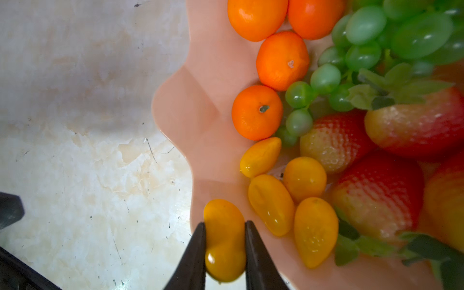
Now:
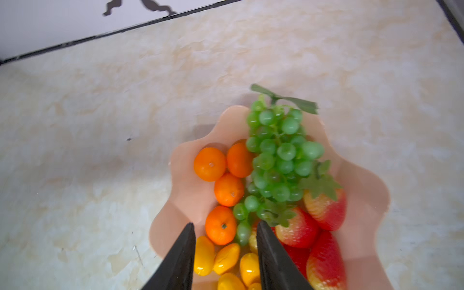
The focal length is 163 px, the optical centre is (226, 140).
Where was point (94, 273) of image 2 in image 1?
[106, 160]
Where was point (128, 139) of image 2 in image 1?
[136, 5]
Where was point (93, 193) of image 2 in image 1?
[99, 75]
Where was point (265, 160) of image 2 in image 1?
out of view
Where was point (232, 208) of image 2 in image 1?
[283, 91]
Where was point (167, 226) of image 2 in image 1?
[180, 101]
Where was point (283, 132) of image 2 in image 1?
out of view
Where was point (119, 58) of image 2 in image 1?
out of view
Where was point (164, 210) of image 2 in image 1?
[176, 77]
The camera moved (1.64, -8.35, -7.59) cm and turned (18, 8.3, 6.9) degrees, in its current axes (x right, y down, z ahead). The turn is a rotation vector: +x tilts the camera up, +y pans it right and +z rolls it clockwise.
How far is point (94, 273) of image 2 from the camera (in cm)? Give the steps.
Same point in image 1: (106, 160)
Lens distortion: small, but non-square pixels can throw off triangulation
Depth ≈ 26.1 cm
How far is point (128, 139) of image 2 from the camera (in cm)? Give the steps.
Same point in image 1: (136, 5)
Lens distortion: small, but non-square pixels can throw off triangulation
Depth ≈ 32.9 cm
